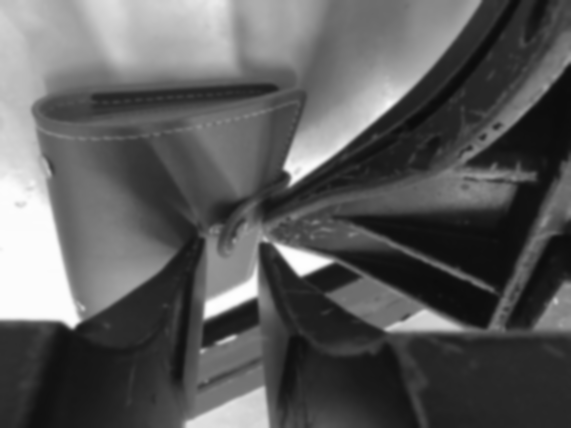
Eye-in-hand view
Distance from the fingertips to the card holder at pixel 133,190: 4.6 cm.
